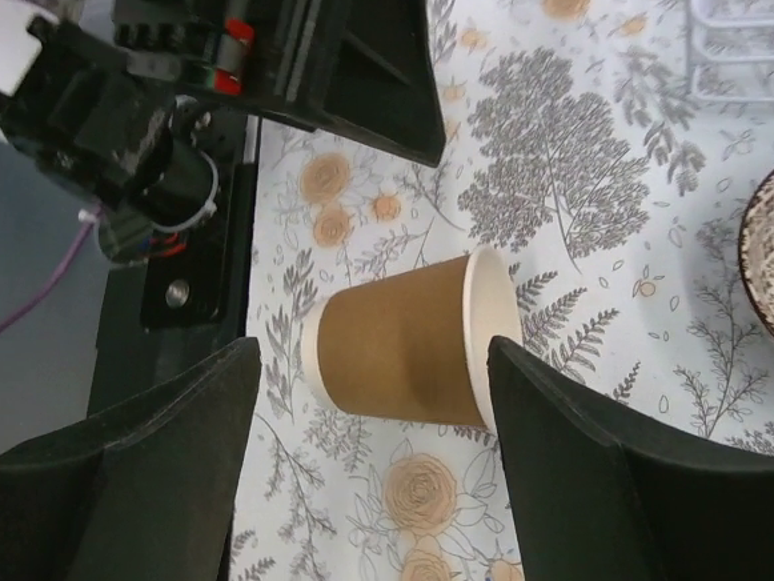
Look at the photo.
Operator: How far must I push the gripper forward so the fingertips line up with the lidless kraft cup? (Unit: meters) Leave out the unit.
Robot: 0.033
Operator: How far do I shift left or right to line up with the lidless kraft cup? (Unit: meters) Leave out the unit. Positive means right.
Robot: +0.009
